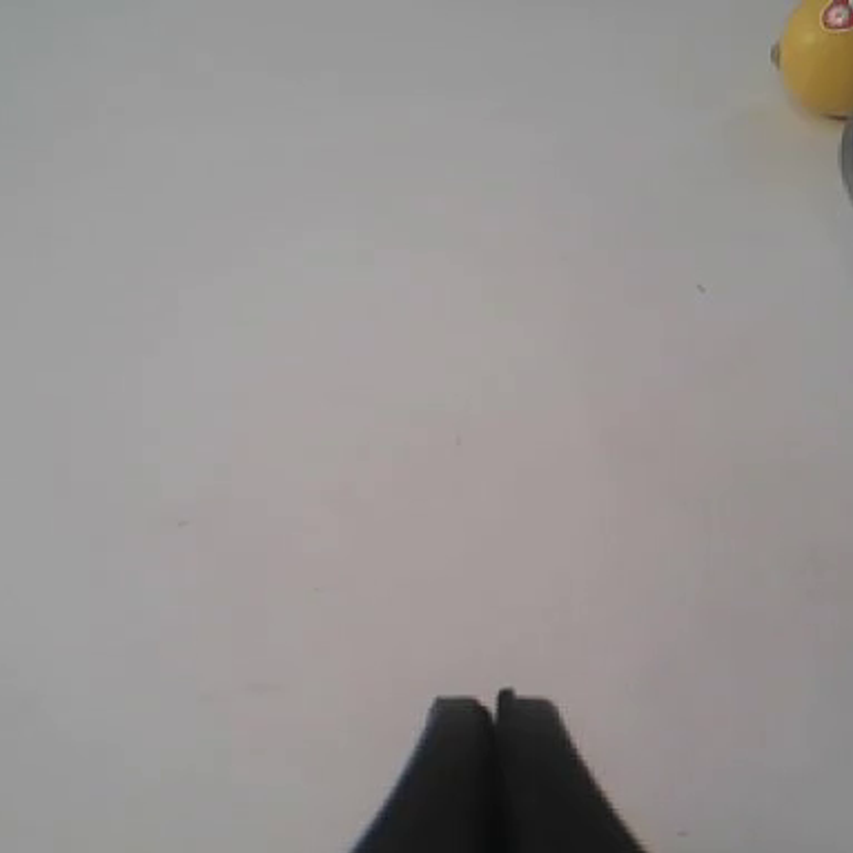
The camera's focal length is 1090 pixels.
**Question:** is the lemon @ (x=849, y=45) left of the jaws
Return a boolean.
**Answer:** False

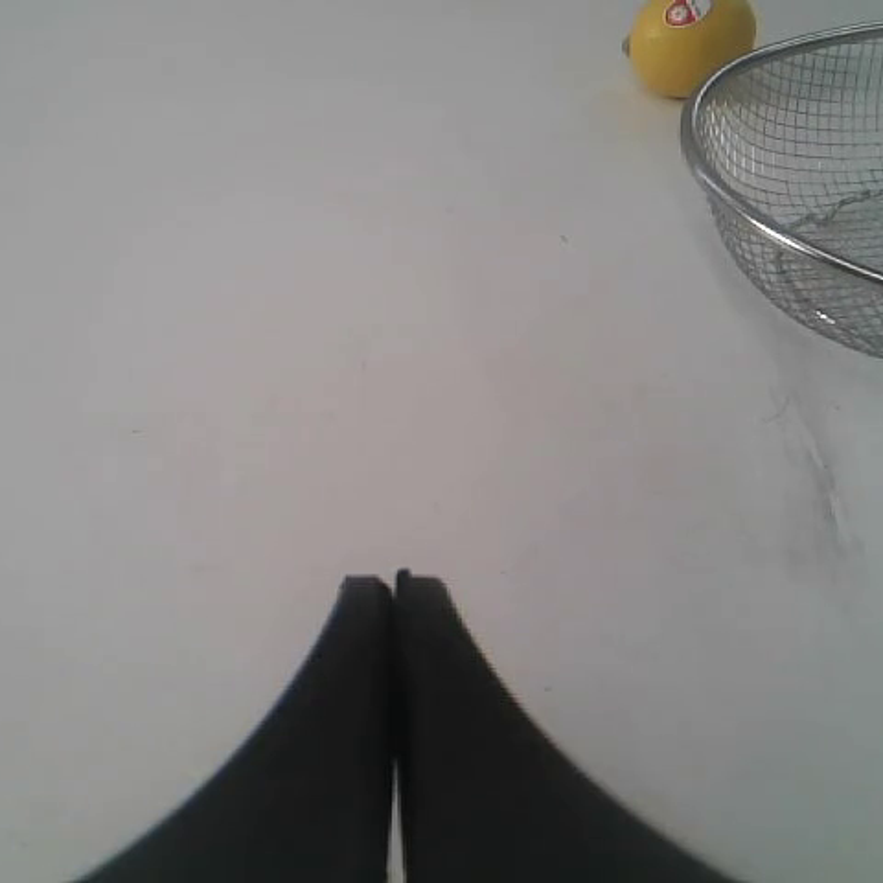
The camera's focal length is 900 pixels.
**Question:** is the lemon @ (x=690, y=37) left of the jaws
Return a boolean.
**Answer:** False

